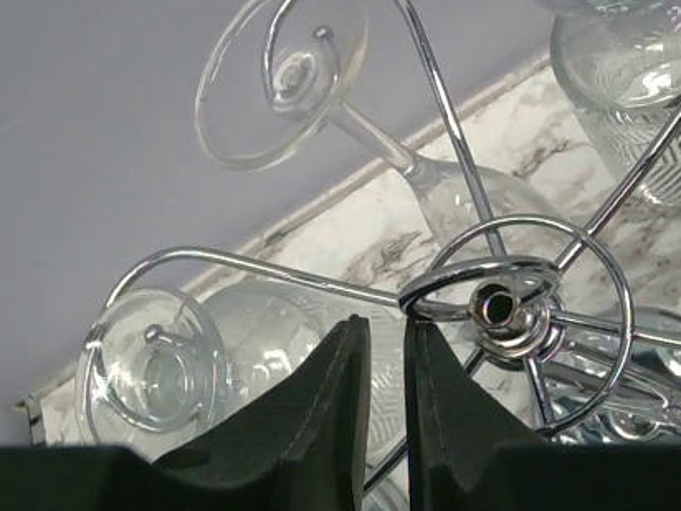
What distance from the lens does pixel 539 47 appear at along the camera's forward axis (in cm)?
54.2

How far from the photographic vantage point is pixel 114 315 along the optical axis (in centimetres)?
19.7

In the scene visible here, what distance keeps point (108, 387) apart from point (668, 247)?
1.296 ft

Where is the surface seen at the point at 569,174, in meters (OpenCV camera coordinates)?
(0.182, -0.065, 0.499)

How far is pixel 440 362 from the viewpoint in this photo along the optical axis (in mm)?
112

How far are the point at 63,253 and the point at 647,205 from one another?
47.5 cm

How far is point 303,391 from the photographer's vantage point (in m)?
0.100

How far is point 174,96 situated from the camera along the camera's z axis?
47.4cm

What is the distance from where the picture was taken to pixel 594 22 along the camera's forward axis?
18.0 centimetres

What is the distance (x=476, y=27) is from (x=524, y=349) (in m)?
0.418

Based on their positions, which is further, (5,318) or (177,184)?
(5,318)

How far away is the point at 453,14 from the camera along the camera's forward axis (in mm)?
489

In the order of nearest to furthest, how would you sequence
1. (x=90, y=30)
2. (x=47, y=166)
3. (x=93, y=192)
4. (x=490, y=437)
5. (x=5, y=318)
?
(x=490, y=437), (x=90, y=30), (x=47, y=166), (x=93, y=192), (x=5, y=318)

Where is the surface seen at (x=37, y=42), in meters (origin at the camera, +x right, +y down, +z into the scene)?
(-0.180, -0.128, 0.407)

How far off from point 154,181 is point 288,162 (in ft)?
0.365

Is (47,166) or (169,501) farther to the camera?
(47,166)

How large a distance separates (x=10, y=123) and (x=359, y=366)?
0.405 metres

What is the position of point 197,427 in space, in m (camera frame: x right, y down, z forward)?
(-0.040, 0.048, 0.188)

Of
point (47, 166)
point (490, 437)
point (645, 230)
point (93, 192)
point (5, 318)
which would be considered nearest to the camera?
point (490, 437)

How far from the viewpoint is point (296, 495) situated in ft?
0.216

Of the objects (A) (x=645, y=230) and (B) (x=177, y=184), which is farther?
(B) (x=177, y=184)

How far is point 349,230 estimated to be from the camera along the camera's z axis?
1.923ft

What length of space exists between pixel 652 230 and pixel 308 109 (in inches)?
13.61
